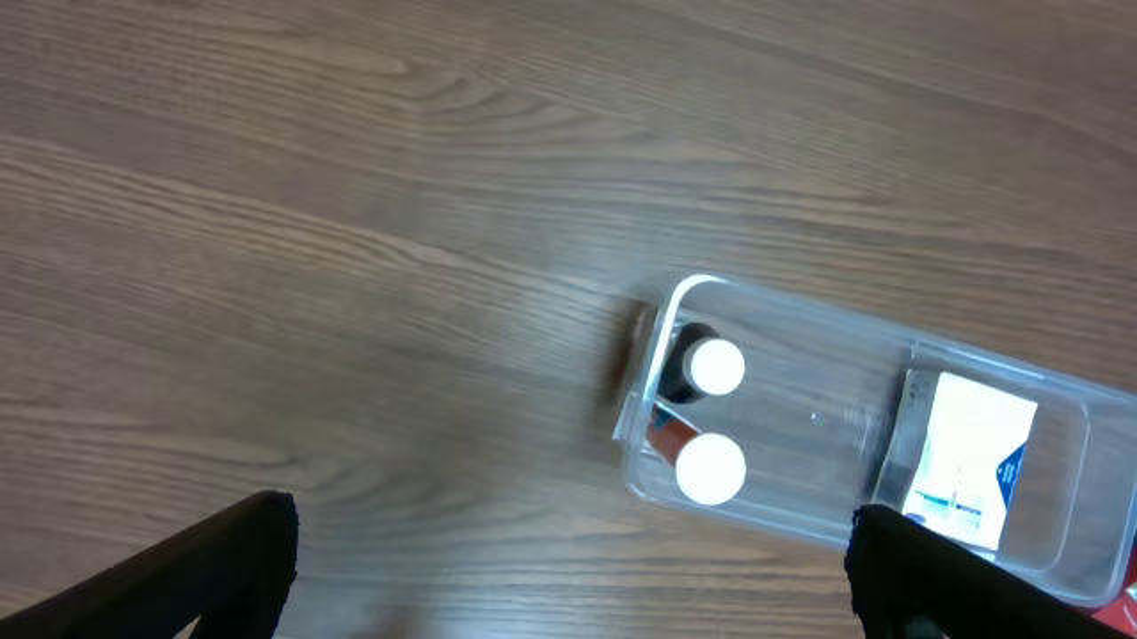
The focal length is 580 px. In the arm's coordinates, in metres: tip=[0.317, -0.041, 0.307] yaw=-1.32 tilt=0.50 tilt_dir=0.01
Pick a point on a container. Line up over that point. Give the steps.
Container: pixel (807, 414)
Where the gripper would land: (511, 383)
Error right in the picture ≈ 0.221 m
Error up in the picture ≈ -0.024 m
Picture right, in the arm's axes = (cos(yaw), sin(yaw)) = (cos(-1.32), sin(-1.32)) = (0.248, -0.969)
Picture up, in the arm's axes = (-sin(yaw), cos(yaw)) = (0.969, 0.248)
Move = error right × picture right + error up × picture up = 0.221 × (0.248, -0.969) + (-0.024) × (0.969, 0.248) = (0.032, -0.220) m
Target = tip + move = (0.317, -0.041) + (0.032, -0.220) = (0.349, -0.261) m
Length of the move = √(0.032² + (-0.220)²) = 0.222 m
Lined up to begin with (within 0.02 m)? 0.222 ≥ 0.02, so no
